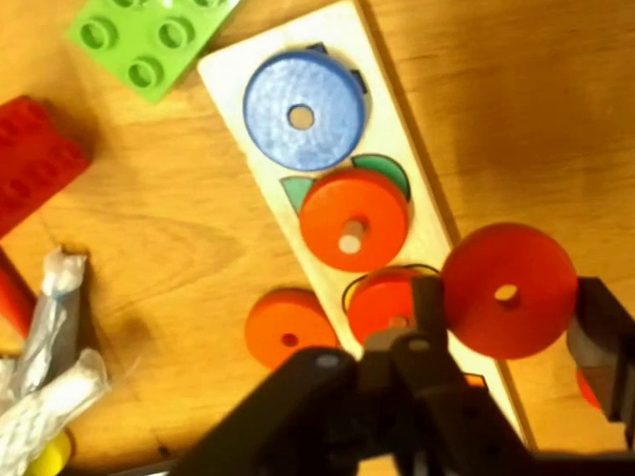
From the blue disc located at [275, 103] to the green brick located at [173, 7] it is 3.8 centimeters.
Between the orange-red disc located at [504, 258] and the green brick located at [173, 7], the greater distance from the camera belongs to the green brick.
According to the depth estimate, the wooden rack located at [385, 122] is 19.1 centimeters from the camera.
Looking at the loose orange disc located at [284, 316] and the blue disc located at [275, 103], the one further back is the loose orange disc.
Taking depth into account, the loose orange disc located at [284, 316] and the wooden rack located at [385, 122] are 8.7 centimeters apart.
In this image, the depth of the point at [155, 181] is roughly 23.2 centimeters.
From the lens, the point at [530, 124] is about 19.8 centimeters away.
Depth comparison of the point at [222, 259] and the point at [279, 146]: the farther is the point at [222, 259].
